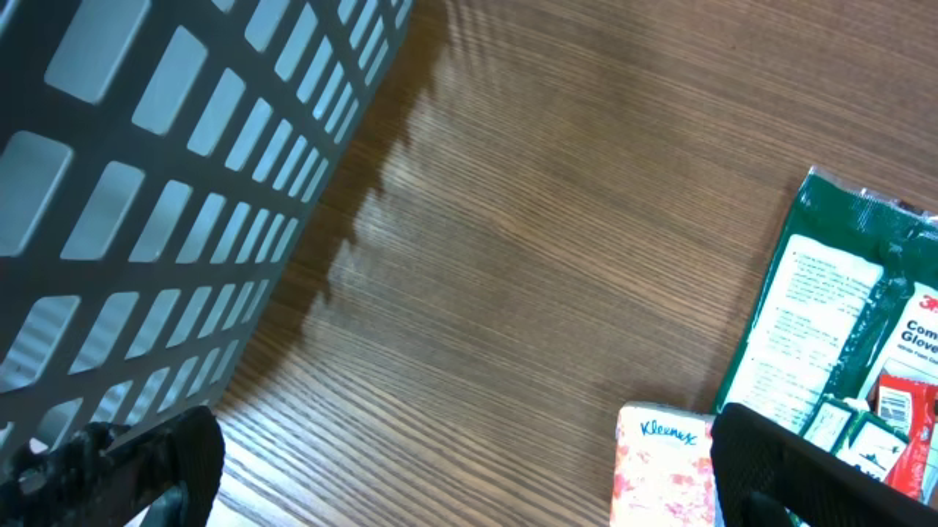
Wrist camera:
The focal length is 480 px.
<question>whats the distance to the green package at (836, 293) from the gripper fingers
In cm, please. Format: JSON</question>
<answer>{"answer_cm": 28}</answer>
